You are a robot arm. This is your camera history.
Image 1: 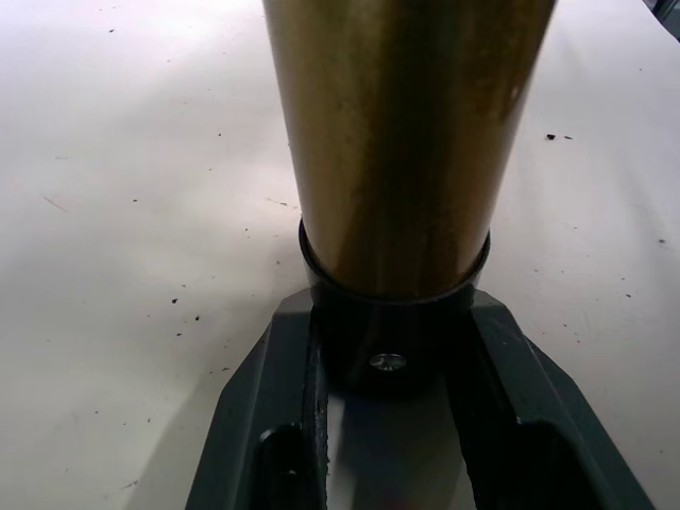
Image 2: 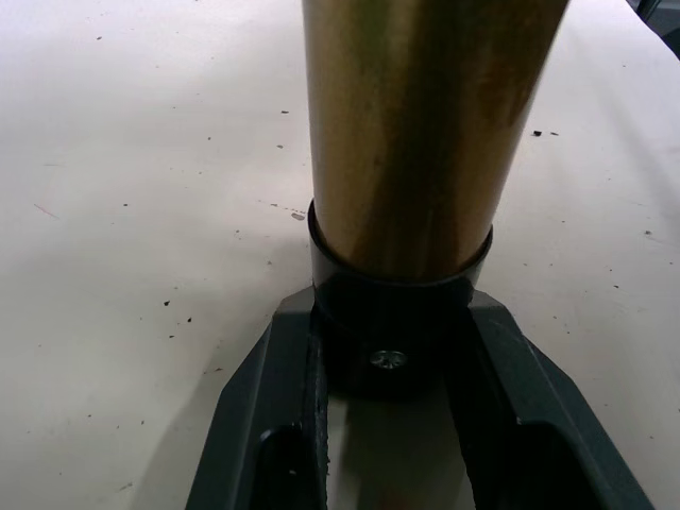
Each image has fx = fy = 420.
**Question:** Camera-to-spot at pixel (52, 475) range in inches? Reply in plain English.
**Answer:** From the lens, the spot at pixel (52, 475) is about 3.2 inches away.

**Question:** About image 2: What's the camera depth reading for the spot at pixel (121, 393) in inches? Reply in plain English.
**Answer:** Looking through the camera, the spot at pixel (121, 393) is about 3.6 inches away.

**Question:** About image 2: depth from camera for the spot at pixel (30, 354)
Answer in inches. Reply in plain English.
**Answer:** The spot at pixel (30, 354) has a depth from the camera of 3.8 inches.

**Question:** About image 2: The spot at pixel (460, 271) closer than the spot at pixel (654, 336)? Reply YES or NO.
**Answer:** YES

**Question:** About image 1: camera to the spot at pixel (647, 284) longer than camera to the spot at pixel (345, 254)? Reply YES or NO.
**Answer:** YES

